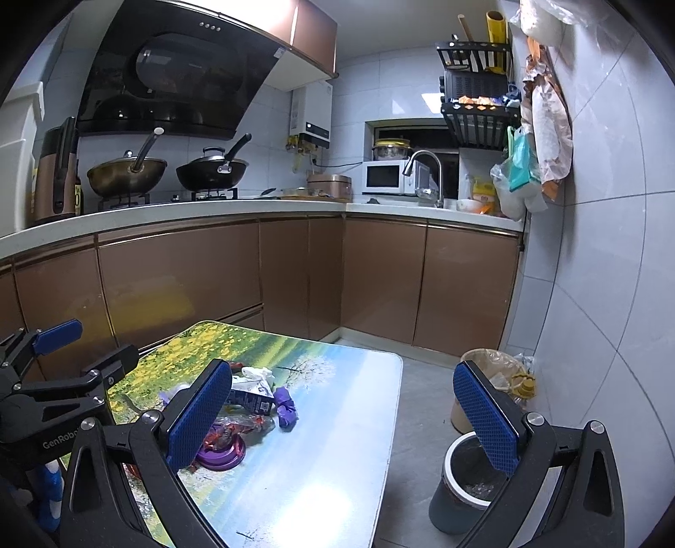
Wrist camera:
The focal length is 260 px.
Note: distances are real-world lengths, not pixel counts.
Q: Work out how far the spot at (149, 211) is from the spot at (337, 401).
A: Between the spot at (149, 211) and the spot at (337, 401), the distance is 64cm.
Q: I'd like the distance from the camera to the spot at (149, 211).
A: The scene depth at the spot at (149, 211) is 52cm.
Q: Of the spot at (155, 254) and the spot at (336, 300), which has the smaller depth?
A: From the camera's viewpoint, the closer of the spot at (155, 254) and the spot at (336, 300) is the spot at (155, 254).
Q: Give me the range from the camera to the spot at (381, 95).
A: The distance from the camera to the spot at (381, 95) is 159cm.
